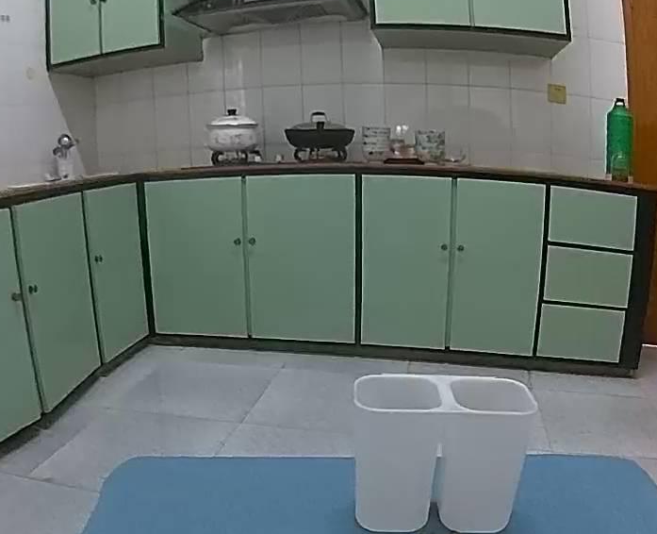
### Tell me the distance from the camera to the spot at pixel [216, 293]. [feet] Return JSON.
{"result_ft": 8.2}

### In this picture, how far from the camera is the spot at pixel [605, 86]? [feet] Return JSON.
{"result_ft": 8.2}

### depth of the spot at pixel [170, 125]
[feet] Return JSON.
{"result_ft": 9.7}

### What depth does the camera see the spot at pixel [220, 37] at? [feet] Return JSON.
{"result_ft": 9.2}

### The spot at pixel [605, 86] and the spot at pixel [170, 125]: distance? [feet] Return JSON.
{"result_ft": 7.3}

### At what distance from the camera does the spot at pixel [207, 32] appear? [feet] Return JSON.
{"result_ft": 9.0}

